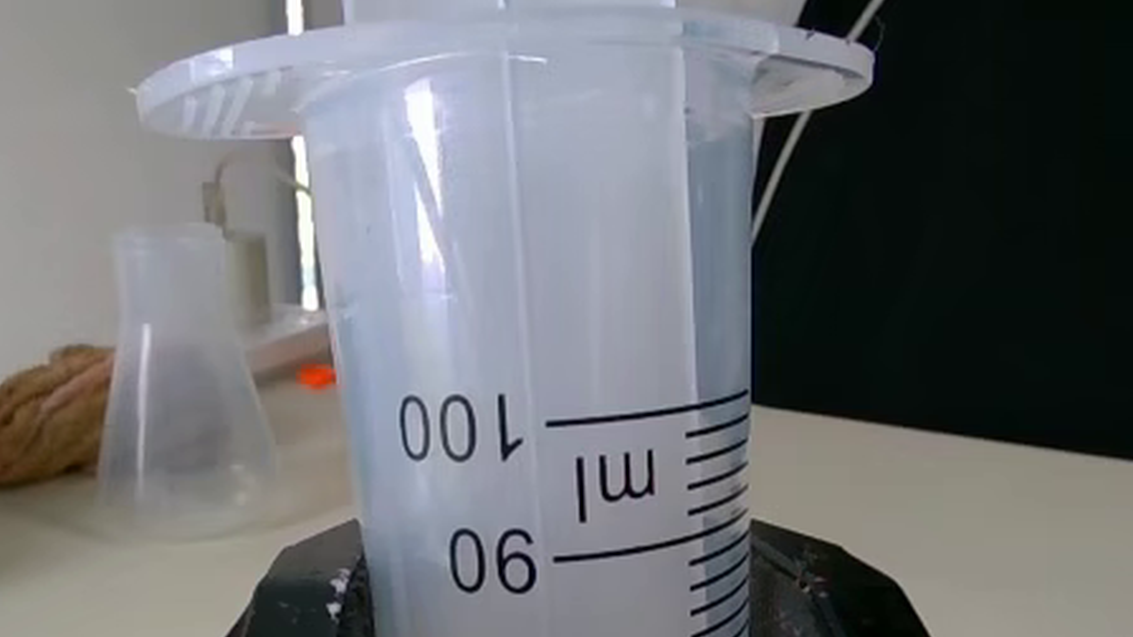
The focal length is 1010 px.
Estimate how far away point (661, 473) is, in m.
0.074
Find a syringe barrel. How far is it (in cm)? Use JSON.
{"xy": [534, 200], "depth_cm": 7.1}
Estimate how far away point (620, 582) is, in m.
0.074
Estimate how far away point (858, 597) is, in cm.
7.6
